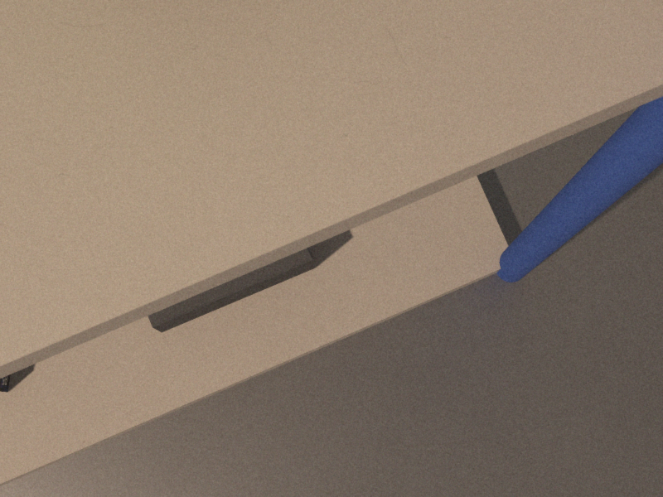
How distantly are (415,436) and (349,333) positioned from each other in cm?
5.1

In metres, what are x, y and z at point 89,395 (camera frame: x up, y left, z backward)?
(-0.059, 0.096, -0.547)

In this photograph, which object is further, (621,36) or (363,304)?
(363,304)

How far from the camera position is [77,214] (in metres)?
0.240

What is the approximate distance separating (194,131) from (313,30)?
0.092 feet

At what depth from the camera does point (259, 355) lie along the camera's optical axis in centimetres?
54.9

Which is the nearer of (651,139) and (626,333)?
(651,139)

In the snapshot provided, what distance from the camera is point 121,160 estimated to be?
9.51 inches

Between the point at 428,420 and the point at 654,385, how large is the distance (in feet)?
0.306

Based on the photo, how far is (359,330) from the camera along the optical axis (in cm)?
55.3

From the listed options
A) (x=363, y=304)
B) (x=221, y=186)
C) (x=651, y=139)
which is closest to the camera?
(x=221, y=186)

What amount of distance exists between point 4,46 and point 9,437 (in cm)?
32.8

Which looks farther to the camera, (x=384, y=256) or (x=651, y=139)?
(x=384, y=256)

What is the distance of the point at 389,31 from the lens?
244mm

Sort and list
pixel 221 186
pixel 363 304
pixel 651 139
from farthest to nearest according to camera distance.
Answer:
1. pixel 363 304
2. pixel 651 139
3. pixel 221 186

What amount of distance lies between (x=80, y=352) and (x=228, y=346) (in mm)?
59

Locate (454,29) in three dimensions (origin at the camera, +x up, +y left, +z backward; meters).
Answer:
(0.039, -0.022, -0.244)

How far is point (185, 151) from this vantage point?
24.2 cm

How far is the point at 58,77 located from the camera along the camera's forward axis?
0.244m

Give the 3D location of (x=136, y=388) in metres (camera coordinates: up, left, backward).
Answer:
(-0.056, 0.078, -0.547)

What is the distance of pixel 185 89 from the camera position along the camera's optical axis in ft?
0.798

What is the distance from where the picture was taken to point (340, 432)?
1.836 ft
